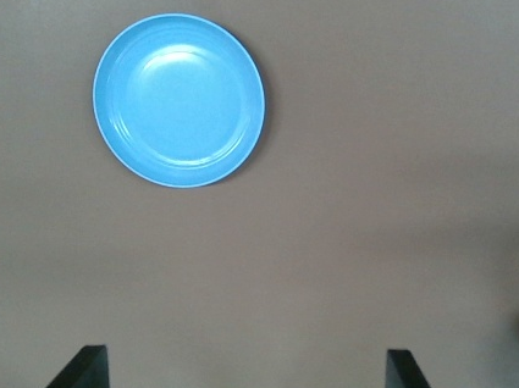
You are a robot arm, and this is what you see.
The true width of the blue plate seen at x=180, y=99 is 201 millimeters.
